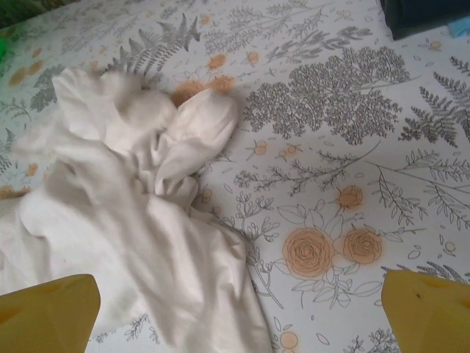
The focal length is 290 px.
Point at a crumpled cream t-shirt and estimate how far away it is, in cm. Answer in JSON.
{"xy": [125, 198], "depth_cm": 26.0}
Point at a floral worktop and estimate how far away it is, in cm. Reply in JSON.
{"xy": [345, 110], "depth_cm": 26.1}
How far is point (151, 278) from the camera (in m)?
0.225
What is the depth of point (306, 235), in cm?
23.2
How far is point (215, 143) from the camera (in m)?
0.282
